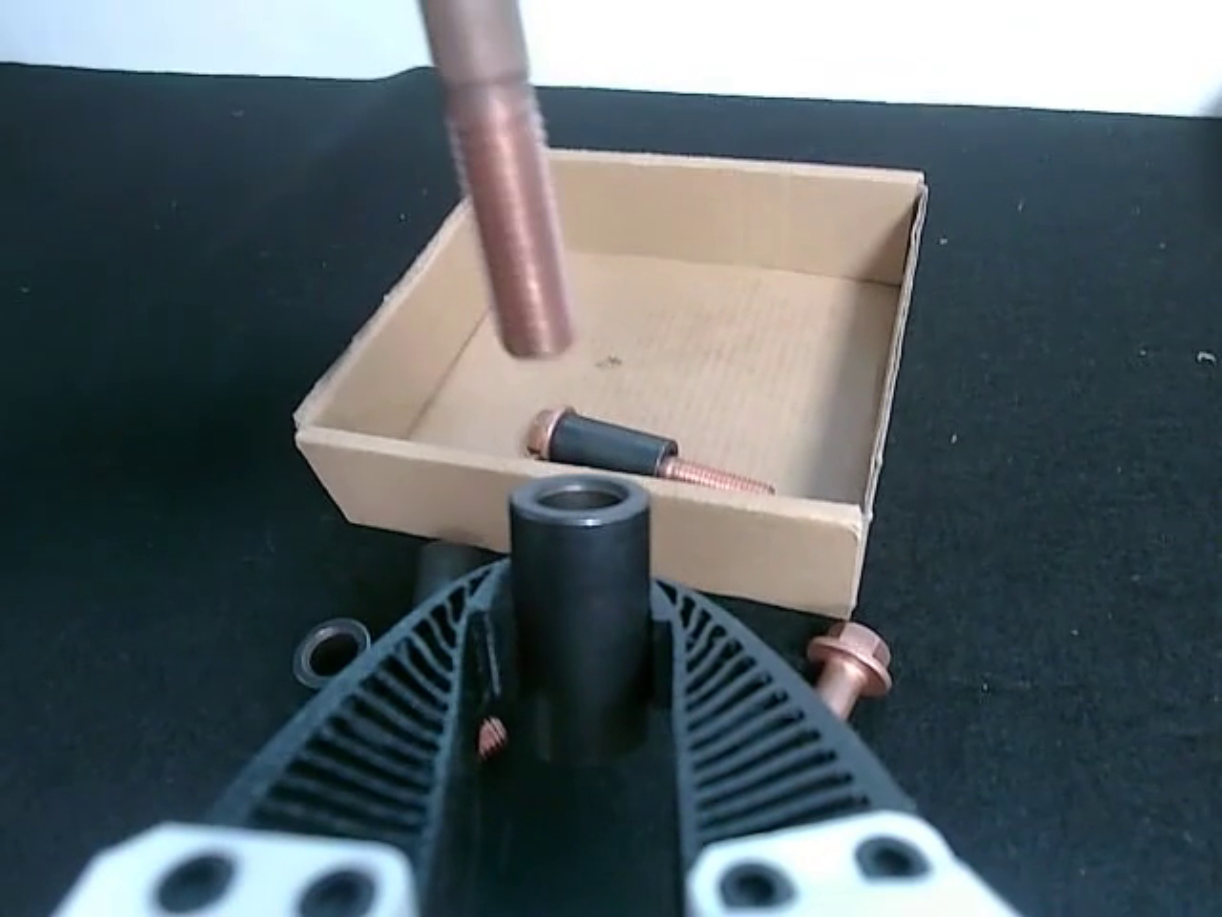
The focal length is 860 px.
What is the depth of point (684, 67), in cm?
41.5
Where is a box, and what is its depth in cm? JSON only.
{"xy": [745, 543], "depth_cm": 21.5}
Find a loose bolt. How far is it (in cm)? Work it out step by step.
Pixel: (850, 665)
Edge pixels: (829, 633), (870, 697)
Size in the image = sqrt((870 - 829)**2 + (697 - 633)**2) = 76 px
True size ~ 1.8 cm
Distance = focal length * true size / size in the image = 860 * 1.8 / 76 = 20.4 cm
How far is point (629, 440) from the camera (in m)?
0.244
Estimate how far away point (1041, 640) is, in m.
0.213
